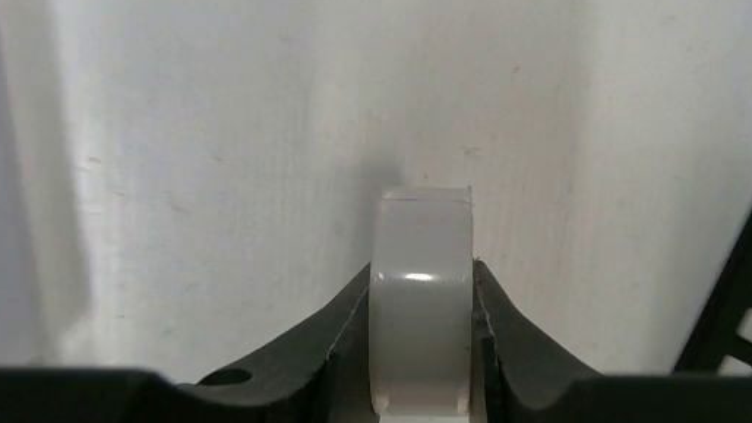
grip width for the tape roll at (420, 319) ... 21 millimeters.
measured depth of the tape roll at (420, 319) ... 115 millimeters.
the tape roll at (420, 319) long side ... 49 millimeters.
